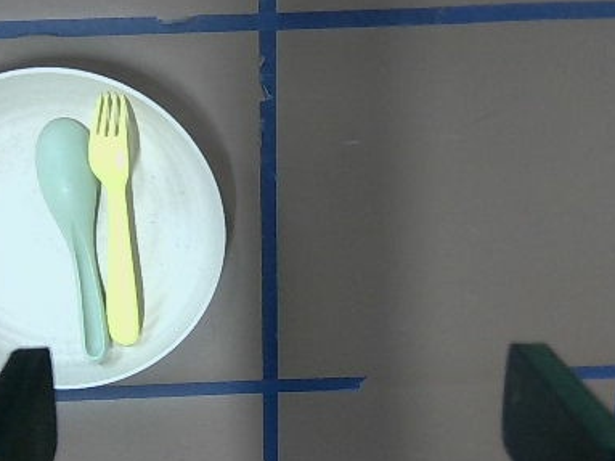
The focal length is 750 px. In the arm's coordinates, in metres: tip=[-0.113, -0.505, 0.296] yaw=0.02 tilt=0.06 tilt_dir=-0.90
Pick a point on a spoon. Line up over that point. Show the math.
Spoon: at (69, 185)
Spot straight below the gripper: (234, 120)
Error right in the image ≈ -0.098 m
Error up in the image ≈ -0.033 m
Image right, in the arm's axes = (cos(yaw), sin(yaw)) = (cos(0.02), sin(0.02)) = (1.000, 0.020)
Image up, in the arm's axes = (-sin(yaw), cos(yaw)) = (-0.020, 1.000)
Move = error right · image right + error up · image up = -0.098 · (1.000, 0.020) + (-0.033) · (-0.020, 1.000) = (-0.097, -0.035) m
Target = tip + move = (-0.113, -0.505) + (-0.097, -0.035) = (-0.210, -0.540) m
Distance to move = √((-0.097)² + (-0.035)²) = 0.103 m
Lined up already (within 0.02 m)? 0.103 ≥ 0.02, so no
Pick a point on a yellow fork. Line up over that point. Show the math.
Yellow fork: at (108, 134)
Spot straight below the gripper: (234, 120)
Error right in the image ≈ -0.073 m
Error up in the image ≈ -0.003 m
Image right, in the arm's axes = (cos(yaw), sin(yaw)) = (cos(0.02), sin(0.02)) = (1.000, 0.020)
Image up, in the arm's axes = (-sin(yaw), cos(yaw)) = (-0.020, 1.000)
Move = error right · image right + error up · image up = -0.073 · (1.000, 0.020) + (-0.003) · (-0.020, 1.000) = (-0.073, -0.004) m
Target = tip + move = (-0.113, -0.505) + (-0.073, -0.004) = (-0.186, -0.509) m
Distance to move = √((-0.073)² + (-0.004)²) = 0.073 m
Lined up already (within 0.02 m)? 0.073 ≥ 0.02, so no
